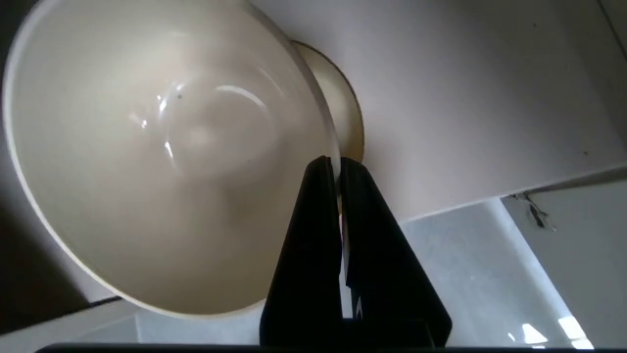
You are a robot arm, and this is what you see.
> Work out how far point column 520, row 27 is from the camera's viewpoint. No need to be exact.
around 0.19m
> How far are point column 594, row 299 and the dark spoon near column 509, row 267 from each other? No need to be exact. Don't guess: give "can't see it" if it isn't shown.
can't see it
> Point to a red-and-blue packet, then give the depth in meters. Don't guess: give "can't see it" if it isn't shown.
can't see it
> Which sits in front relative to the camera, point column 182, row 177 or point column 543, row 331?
point column 182, row 177
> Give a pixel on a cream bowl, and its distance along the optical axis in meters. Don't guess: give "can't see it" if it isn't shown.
column 167, row 146, 0.18m
